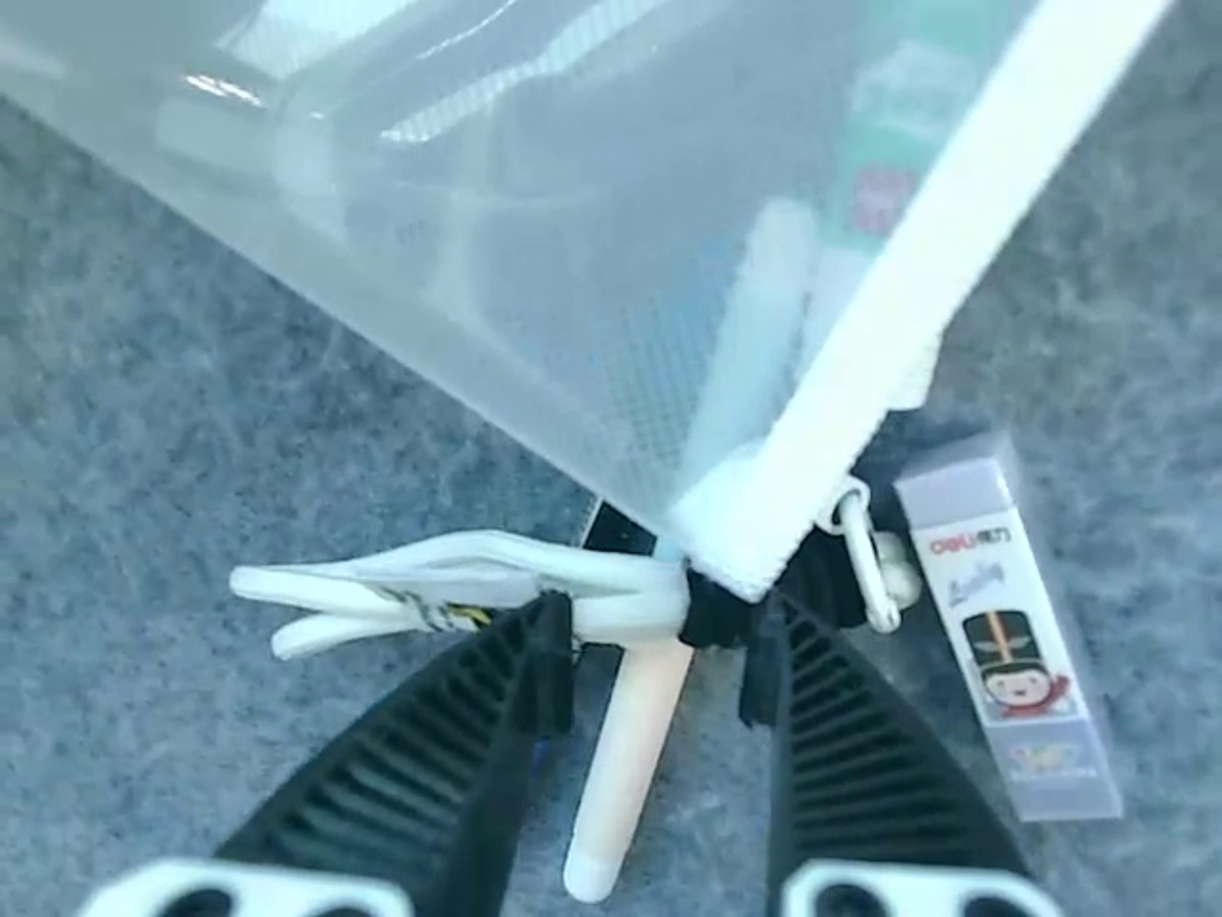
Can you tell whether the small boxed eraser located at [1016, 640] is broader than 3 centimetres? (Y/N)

N

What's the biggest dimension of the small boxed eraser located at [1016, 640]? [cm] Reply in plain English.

The longest visible dimension of the small boxed eraser located at [1016, 640] is 6.1 centimetres.

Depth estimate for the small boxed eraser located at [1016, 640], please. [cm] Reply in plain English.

The range from the camera to the small boxed eraser located at [1016, 640] is 13.0 centimetres.

